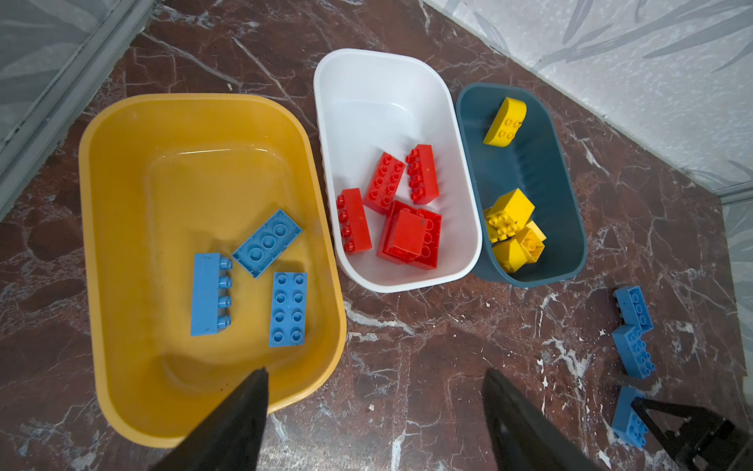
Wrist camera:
Reading the photo right to left like a line of Arabic text, do you come to the blue brick at (260, 251) after or before the photo's centre?
A) after
B) before
A
Suppose a fan blew on the blue brick at (260, 251) from the side that faces away from the centre of the picture. Which way would it get pushed, right or left?
A) right
B) left
A
Hand placement for shoving the long blue lego at (291, 283) away from the gripper: left or right side of it, from the camera's view?
A) left
B) right
B
Hit the yellow tub at (194, 165) from its right side, as seen in the image: would it move toward the picture's middle?
A) yes
B) no
B
